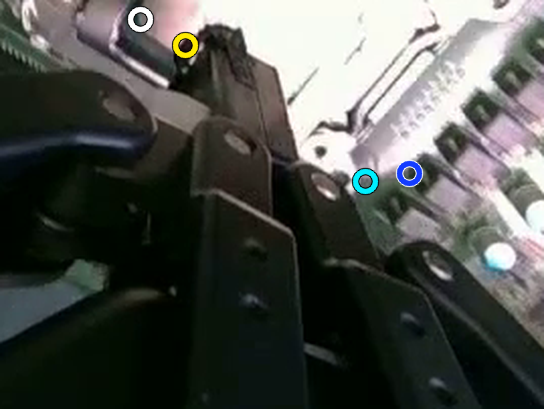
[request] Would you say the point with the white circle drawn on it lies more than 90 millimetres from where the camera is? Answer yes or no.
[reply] yes
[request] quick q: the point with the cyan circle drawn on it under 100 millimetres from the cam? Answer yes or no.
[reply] no
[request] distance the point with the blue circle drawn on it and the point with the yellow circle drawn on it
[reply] 71 millimetres
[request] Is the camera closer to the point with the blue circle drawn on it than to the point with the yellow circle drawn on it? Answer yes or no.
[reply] no
